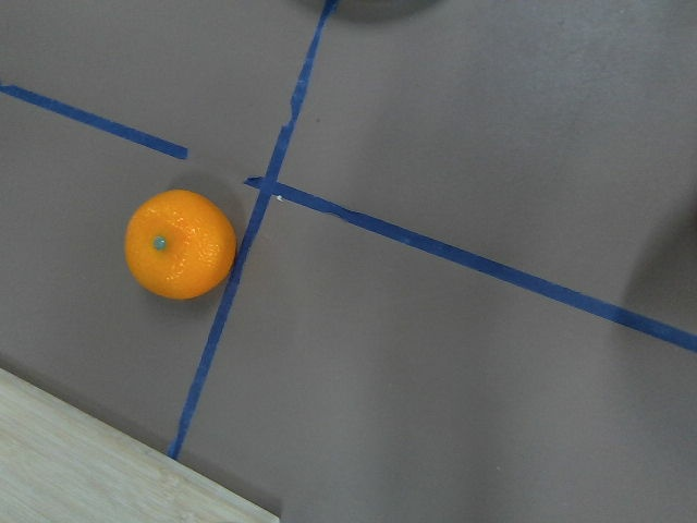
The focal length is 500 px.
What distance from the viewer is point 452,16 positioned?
34.4cm

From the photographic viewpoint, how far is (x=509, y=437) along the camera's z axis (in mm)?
339

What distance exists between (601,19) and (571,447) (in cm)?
27.8

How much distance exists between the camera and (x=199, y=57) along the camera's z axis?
390 millimetres

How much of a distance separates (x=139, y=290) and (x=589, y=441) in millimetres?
347

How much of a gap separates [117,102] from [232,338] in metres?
0.213

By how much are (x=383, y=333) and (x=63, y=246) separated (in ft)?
0.918

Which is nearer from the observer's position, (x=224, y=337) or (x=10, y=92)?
(x=224, y=337)

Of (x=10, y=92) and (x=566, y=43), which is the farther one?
(x=10, y=92)

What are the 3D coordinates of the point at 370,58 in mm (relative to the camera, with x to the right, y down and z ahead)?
(15, -143, 358)

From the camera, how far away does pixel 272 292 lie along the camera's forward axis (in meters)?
0.378

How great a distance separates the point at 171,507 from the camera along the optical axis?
1.256ft

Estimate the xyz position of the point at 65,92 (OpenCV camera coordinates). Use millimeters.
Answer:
(-238, -140, 421)

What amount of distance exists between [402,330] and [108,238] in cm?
25.1

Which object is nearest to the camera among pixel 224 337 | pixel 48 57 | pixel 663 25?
pixel 663 25

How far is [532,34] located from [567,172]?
95mm

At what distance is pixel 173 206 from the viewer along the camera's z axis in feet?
1.121

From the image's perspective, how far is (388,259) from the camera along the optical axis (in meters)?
0.357

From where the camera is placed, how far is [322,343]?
369 millimetres

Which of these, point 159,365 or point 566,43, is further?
point 159,365

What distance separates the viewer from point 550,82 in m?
0.329

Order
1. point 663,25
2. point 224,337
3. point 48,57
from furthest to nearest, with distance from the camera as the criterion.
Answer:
point 48,57 > point 224,337 > point 663,25

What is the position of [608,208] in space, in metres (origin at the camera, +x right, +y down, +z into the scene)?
(0.165, -0.033, 0.322)
